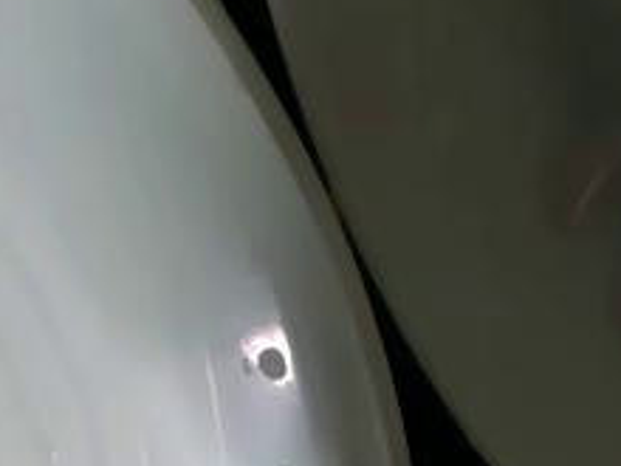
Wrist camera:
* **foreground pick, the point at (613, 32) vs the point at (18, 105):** The point at (613, 32)
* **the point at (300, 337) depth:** 9.2 cm
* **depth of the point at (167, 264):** 9.5 cm
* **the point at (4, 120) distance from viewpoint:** 9.6 cm
